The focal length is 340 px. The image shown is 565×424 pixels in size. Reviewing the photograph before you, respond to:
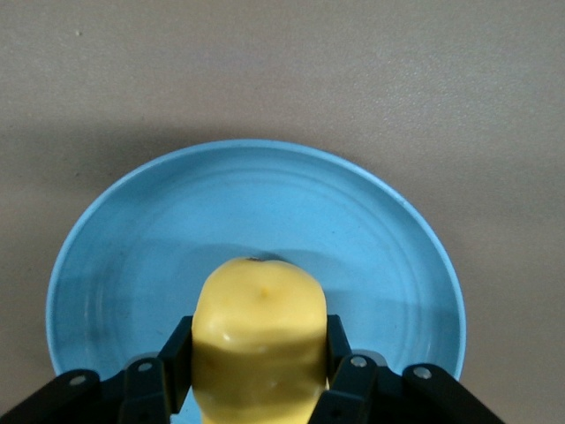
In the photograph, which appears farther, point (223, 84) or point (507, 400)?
point (507, 400)

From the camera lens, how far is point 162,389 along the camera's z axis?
101 millimetres

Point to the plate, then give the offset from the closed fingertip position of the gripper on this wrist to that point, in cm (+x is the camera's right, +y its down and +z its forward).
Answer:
(266,213), offset (0.2, -6.0, -0.6)

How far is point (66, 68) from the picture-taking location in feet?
0.509

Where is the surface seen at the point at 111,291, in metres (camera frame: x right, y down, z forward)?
(-0.085, 0.038, 0.168)

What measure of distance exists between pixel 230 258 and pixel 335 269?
50 millimetres

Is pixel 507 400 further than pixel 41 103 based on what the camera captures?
Yes

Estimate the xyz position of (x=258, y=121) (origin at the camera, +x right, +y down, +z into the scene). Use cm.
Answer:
(-1.2, -4.2, 15.7)

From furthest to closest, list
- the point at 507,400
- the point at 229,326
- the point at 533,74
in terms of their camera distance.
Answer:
1. the point at 507,400
2. the point at 533,74
3. the point at 229,326

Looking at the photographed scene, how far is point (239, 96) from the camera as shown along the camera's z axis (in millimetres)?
155

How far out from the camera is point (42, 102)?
15.9 cm

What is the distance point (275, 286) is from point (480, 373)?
0.132 m

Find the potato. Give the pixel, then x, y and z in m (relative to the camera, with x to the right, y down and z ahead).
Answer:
(258,331), at (-0.010, 0.044, 0.126)

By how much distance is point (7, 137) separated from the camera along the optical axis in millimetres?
163

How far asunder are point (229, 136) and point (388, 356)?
0.132 meters

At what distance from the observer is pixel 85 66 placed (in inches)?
6.09

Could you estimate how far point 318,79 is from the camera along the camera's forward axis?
0.153 metres

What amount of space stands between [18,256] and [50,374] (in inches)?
2.81

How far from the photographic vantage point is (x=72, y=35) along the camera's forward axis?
15.2 centimetres
